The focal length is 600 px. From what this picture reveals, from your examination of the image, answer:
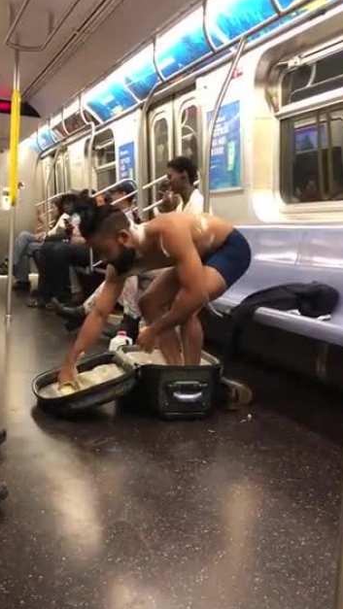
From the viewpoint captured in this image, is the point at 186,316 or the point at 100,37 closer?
the point at 186,316

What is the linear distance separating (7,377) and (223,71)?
2798 millimetres

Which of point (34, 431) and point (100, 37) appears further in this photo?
point (100, 37)

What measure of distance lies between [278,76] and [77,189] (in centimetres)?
517

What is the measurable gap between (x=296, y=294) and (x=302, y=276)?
0.46m

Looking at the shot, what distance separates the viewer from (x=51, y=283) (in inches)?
263

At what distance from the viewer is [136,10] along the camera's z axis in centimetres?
433

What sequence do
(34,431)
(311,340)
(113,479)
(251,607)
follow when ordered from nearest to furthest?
(251,607), (113,479), (34,431), (311,340)

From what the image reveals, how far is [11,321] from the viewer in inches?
216

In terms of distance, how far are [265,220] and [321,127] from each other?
749mm

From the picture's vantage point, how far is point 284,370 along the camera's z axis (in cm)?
383

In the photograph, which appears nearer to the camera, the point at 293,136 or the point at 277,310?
the point at 277,310

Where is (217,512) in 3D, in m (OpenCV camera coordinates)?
(0.14, 0.65, 1.86)

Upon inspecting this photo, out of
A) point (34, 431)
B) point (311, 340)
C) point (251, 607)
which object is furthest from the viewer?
point (311, 340)

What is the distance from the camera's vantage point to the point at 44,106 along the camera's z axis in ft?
25.1

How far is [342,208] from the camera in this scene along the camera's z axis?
363 cm

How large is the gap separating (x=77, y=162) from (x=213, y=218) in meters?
6.27

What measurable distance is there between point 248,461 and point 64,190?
8012 mm

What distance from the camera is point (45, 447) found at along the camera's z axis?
242 cm

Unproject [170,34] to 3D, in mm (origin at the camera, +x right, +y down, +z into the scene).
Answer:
(-9, -2376, 5282)

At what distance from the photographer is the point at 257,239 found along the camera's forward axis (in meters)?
4.02

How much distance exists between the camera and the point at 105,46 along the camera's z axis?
523 cm

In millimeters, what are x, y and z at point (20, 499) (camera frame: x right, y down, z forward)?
(-489, 635, 1929)
